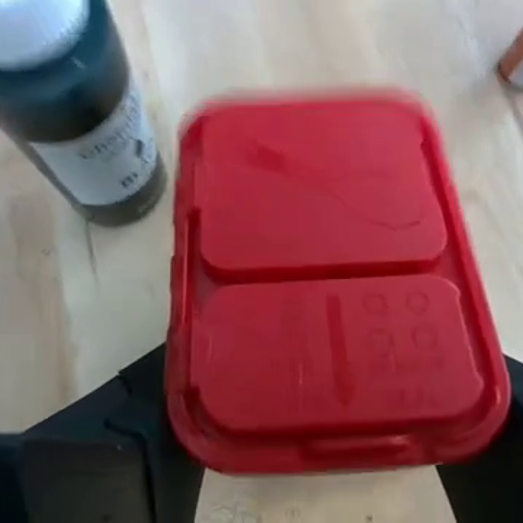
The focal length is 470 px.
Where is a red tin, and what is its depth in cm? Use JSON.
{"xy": [333, 284], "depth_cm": 6.9}
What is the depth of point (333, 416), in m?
0.060
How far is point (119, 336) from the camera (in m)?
0.152
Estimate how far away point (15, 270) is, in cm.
15.5
